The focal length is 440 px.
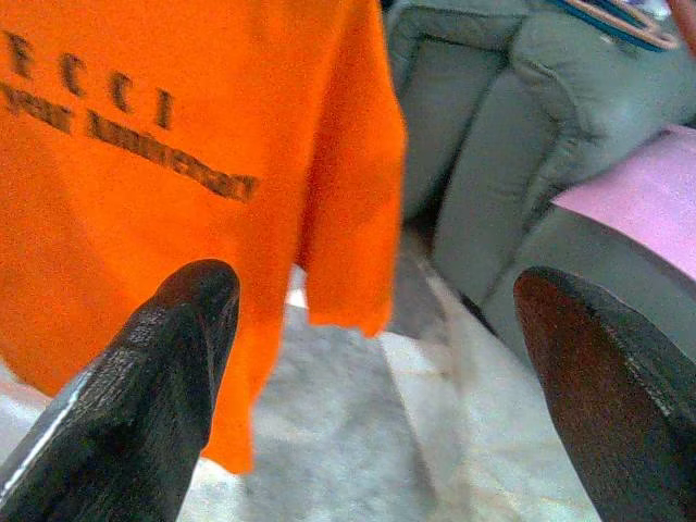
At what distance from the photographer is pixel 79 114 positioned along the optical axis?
275mm

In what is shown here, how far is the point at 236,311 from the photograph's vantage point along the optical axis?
0.333 feet

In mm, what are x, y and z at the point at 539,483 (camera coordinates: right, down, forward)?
(353, 416, 827)

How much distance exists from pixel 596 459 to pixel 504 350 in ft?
3.180

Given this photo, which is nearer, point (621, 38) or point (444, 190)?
point (621, 38)

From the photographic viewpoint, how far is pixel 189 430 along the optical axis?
75mm

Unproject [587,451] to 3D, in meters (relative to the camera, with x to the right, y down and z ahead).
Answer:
(0.040, 0.032, 0.074)

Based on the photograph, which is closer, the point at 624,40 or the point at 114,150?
the point at 114,150

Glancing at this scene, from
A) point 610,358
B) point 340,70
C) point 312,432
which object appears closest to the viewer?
point 610,358

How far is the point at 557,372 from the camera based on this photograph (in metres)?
0.084

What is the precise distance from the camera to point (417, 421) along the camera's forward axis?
2.778 feet

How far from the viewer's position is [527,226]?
2.334ft

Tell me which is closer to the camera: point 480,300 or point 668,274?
point 668,274

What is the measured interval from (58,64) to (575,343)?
0.303 meters

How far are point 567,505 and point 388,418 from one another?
359 mm

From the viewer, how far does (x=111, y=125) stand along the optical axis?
277 mm

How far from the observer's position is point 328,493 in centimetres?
72.8

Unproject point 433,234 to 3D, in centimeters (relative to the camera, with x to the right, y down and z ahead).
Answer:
(18.0, -5.9, 97.6)

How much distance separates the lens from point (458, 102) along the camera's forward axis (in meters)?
0.802

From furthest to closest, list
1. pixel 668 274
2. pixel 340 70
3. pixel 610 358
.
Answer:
pixel 668 274 > pixel 340 70 > pixel 610 358

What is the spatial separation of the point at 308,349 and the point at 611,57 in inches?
27.29

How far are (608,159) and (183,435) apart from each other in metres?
0.708

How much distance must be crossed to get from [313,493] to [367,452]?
0.117 meters
